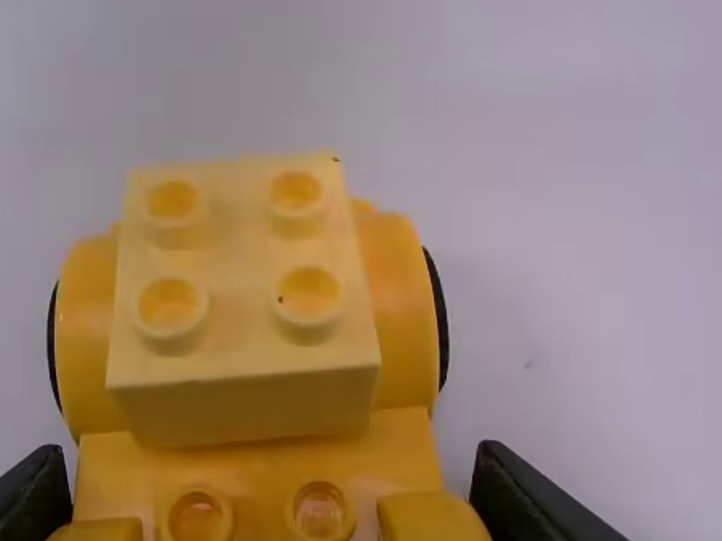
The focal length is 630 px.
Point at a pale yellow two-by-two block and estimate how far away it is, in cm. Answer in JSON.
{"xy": [242, 277], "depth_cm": 8.3}
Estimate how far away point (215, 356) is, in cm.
7.7
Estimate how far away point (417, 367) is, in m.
0.09
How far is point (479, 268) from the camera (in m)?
0.13
